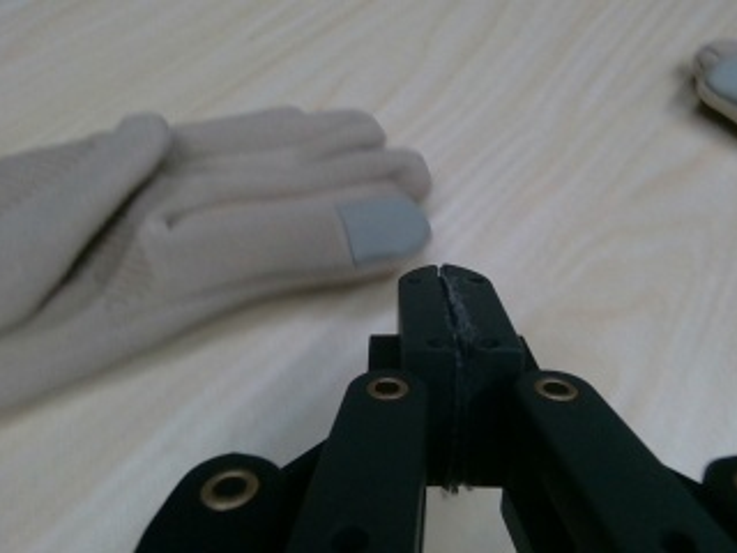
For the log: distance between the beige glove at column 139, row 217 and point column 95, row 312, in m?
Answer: ~0.030 m
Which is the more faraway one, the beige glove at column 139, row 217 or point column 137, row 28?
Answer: point column 137, row 28
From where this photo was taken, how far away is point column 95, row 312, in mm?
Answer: ~143 mm
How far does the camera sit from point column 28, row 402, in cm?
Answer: ~14.3 cm
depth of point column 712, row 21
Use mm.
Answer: ~223 mm
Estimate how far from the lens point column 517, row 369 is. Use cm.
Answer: ~7.7 cm
